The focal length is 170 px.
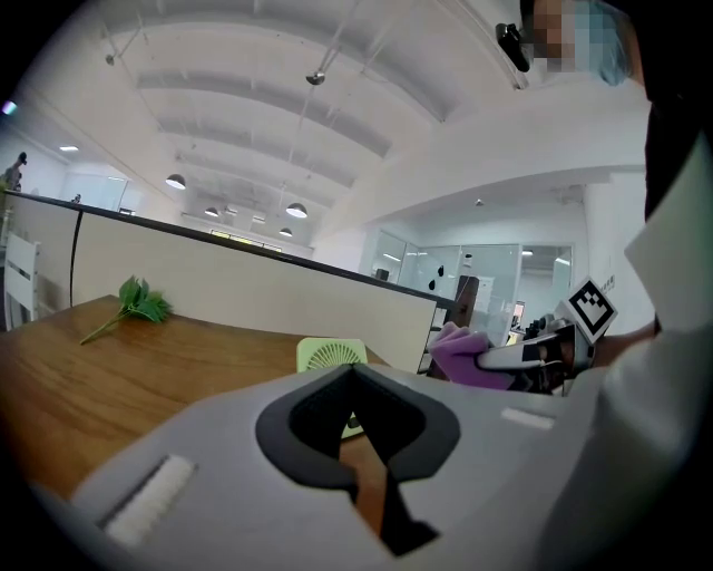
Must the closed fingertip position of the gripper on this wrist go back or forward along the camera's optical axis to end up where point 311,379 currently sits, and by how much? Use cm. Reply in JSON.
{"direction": "back", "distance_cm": 2.9}

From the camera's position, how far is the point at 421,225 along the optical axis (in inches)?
155.59

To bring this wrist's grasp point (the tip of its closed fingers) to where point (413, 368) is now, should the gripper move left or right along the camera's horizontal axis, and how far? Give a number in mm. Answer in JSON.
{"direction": "right", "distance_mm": 367}

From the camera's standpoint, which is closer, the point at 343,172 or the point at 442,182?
the point at 442,182

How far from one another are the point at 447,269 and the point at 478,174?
2.591m

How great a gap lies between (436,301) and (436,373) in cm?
72.8

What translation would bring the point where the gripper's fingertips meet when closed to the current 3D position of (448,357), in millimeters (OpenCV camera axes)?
(107, 37, 70)

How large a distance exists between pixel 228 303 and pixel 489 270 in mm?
3905

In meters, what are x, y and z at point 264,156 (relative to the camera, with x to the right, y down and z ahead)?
(-2.214, -3.151, 3.282)

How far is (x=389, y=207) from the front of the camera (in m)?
2.737

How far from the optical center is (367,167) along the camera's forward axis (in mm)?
3562

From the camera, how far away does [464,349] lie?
6.56 inches

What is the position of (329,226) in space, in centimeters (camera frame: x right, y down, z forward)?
(-79.2, -181.1, 516.0)

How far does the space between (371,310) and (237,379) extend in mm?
578

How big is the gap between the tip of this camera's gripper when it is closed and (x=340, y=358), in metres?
0.169

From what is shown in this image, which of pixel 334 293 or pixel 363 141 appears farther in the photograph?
pixel 363 141

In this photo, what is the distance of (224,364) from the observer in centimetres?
29.7

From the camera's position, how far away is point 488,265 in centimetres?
284.0

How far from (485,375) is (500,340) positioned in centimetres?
348.6

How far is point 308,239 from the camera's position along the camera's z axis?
244.18 inches

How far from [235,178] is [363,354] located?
236.79 inches

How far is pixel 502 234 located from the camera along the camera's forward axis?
8.447 ft

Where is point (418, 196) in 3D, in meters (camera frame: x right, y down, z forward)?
(0.922, -1.249, 2.169)

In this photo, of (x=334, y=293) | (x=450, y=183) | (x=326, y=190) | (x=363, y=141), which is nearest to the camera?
(x=334, y=293)

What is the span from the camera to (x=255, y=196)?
4804 mm

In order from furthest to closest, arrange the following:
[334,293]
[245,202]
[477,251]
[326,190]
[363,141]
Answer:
[245,202]
[326,190]
[477,251]
[363,141]
[334,293]

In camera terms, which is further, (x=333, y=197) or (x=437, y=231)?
(x=333, y=197)
